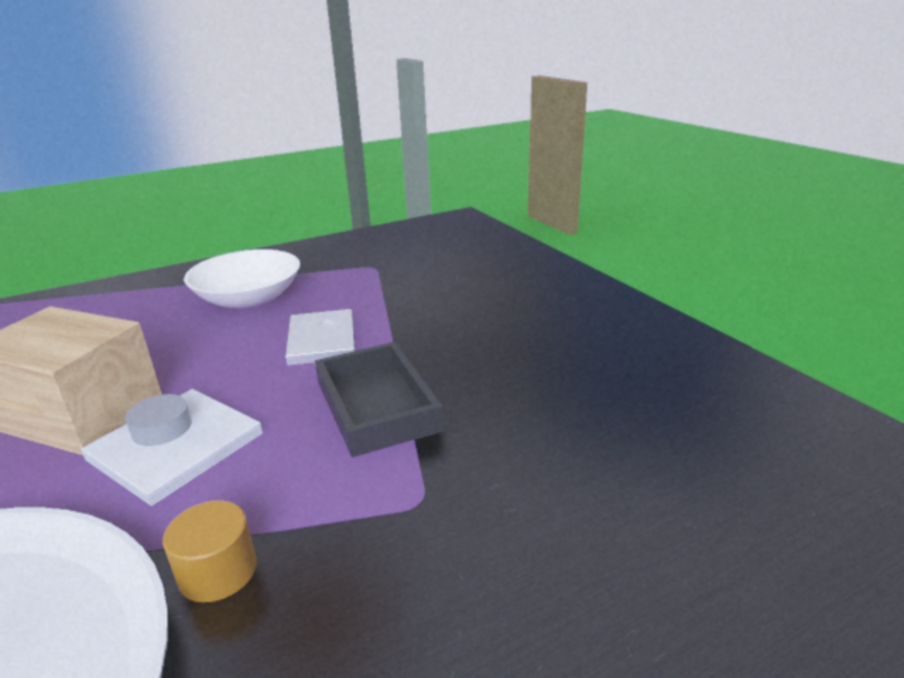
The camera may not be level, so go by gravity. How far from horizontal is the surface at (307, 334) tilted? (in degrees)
0
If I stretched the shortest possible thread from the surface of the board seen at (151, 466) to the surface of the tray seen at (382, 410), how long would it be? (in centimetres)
5.5
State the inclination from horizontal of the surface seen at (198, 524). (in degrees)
0
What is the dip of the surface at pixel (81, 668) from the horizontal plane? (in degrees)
0
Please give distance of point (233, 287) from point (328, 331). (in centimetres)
18.2
